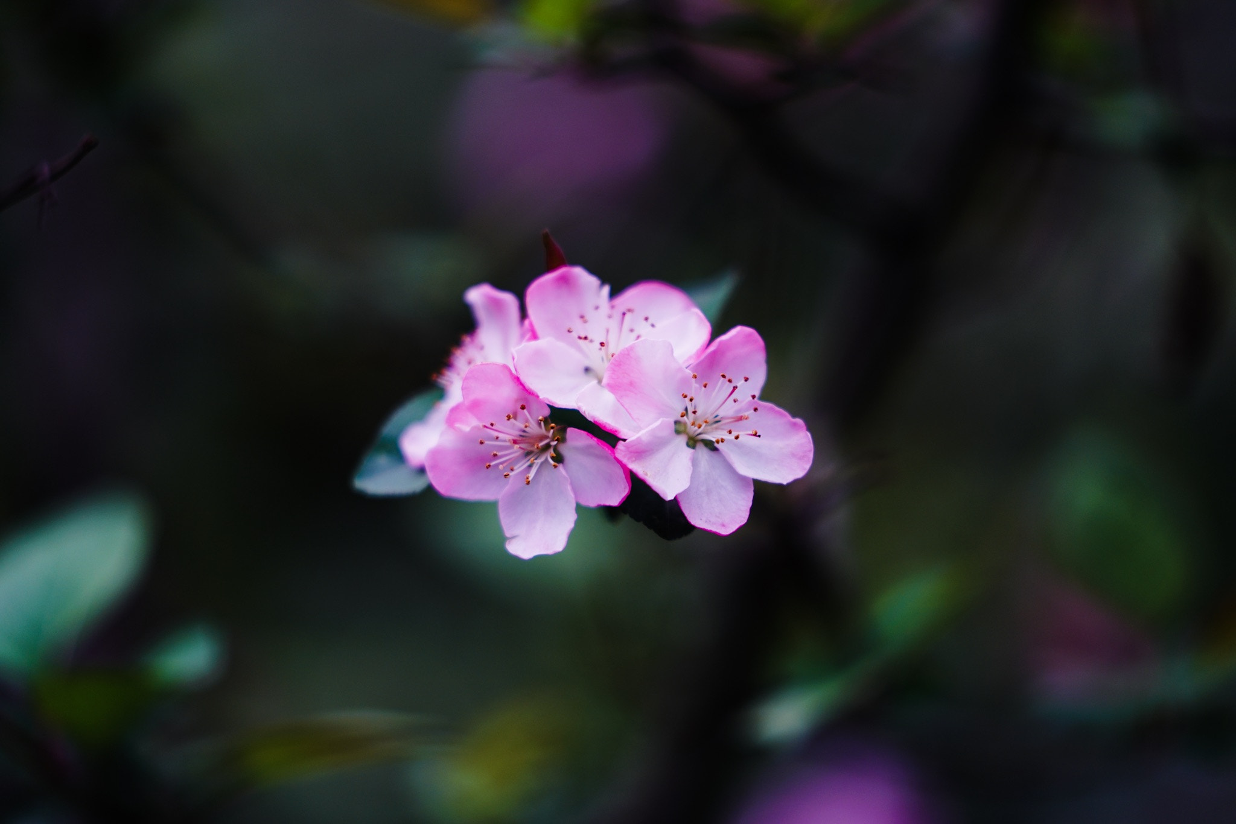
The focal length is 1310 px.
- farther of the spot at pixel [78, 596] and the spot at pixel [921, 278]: spot at pixel [921, 278]
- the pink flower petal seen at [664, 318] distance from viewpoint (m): 0.220
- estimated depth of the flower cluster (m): 0.198
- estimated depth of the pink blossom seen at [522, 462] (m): 0.213
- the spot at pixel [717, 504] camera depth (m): 0.197
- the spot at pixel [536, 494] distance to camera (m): 0.203
